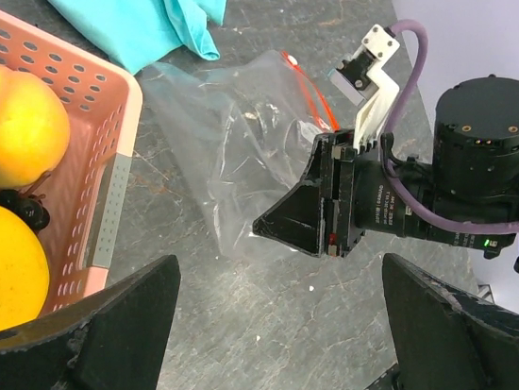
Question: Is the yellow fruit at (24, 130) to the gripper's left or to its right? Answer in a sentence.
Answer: From the hand's current position, the yellow fruit at (24, 130) is to the left.

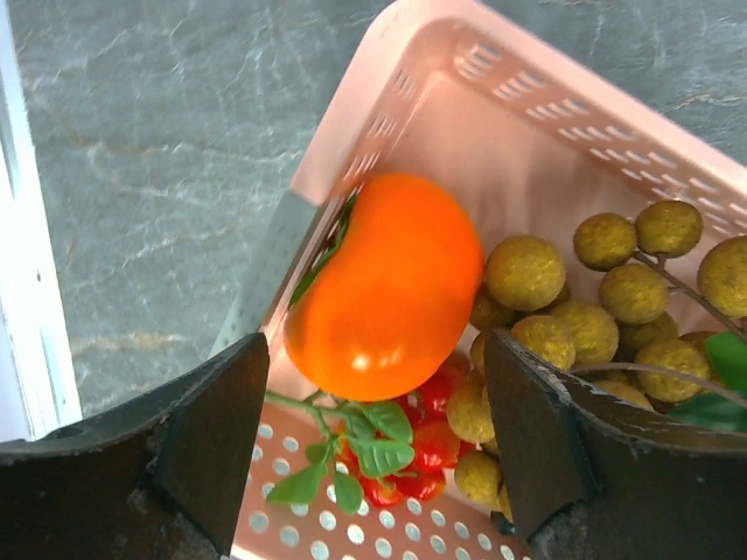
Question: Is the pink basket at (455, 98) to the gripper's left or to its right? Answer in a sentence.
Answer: From the hand's current position, the pink basket is to the right.

